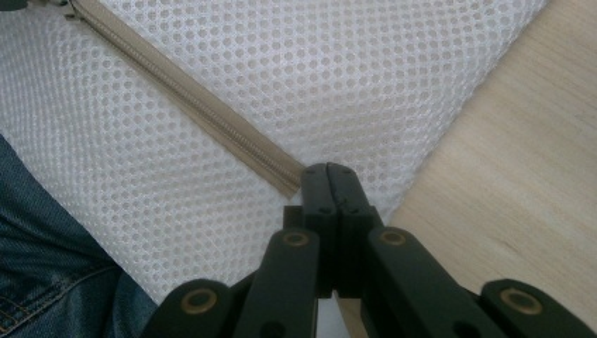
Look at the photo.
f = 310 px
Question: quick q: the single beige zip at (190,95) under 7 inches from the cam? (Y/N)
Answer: Y

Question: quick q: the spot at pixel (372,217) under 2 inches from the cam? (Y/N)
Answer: N

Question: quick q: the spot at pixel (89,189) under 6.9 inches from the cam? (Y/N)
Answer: Y

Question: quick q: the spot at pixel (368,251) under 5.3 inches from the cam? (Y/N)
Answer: Y

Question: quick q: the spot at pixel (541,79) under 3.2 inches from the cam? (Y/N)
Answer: N

